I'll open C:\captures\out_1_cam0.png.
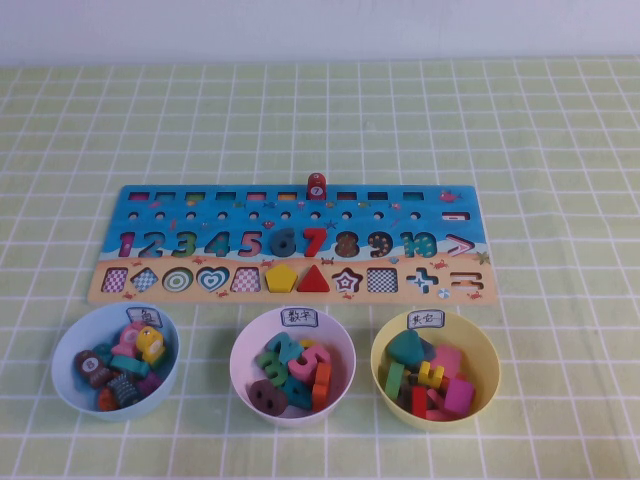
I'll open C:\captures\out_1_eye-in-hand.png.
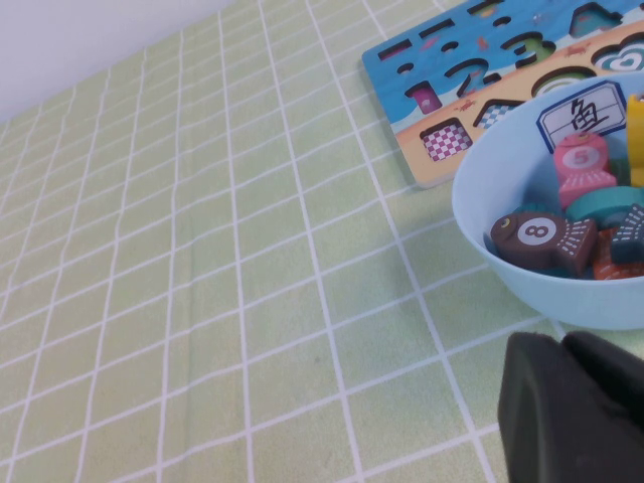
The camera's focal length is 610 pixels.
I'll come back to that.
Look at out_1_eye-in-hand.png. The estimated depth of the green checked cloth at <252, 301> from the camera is 41.5 centimetres.
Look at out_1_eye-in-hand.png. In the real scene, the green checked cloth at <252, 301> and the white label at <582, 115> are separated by 23.5 centimetres, point to point.
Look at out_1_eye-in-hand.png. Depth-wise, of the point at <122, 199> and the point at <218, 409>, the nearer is the point at <218, 409>.
